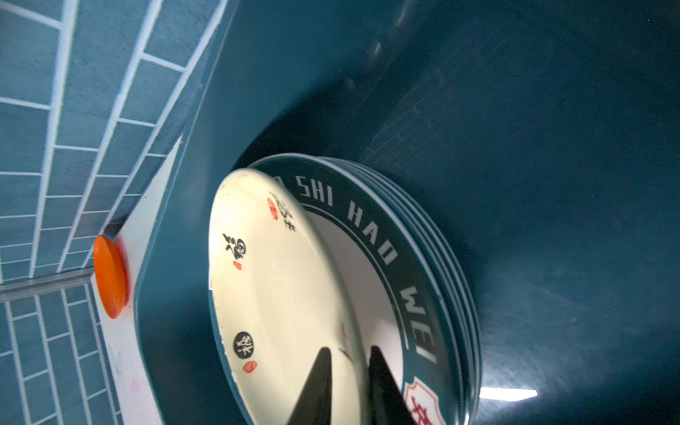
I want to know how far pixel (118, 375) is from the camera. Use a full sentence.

Pixel (118, 375) lies at roughly 560 millimetres from the camera.

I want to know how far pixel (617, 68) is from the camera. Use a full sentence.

Pixel (617, 68) lies at roughly 86 millimetres from the camera.

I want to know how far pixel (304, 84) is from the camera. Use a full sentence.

Pixel (304, 84) lies at roughly 127 millimetres from the camera.

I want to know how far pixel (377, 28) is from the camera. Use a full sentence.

Pixel (377, 28) lies at roughly 121 millimetres from the camera.

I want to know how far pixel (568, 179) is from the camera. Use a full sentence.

Pixel (568, 179) lies at roughly 96 millimetres from the camera.

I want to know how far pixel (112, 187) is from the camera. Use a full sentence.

Pixel (112, 187) lies at roughly 373 millimetres from the camera.

